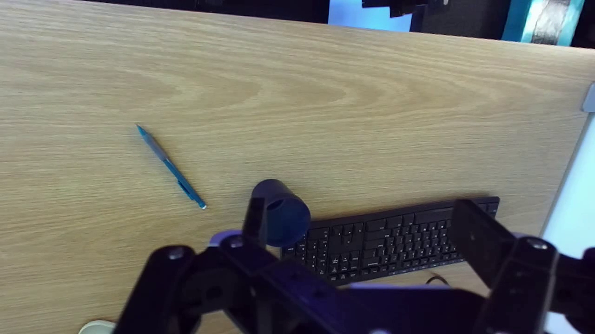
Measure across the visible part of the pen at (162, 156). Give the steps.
Actual size ≈ 14.5 cm
Endpoints: (137, 124), (204, 209)
Apparent size = sqrt((204 - 137)^2 + (209 - 124)^2) = 108 px
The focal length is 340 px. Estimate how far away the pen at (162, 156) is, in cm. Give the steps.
Depth = focal length * actual size / apparent size = 340 * 14.5 / 108 = 45.6 cm
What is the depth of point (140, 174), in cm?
44.8
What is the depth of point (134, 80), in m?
0.403
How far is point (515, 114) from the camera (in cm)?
58.9
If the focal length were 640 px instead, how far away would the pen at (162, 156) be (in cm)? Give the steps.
Depth = focal length * actual size / apparent size = 640 * 14.5 / 108 = 85.9 cm
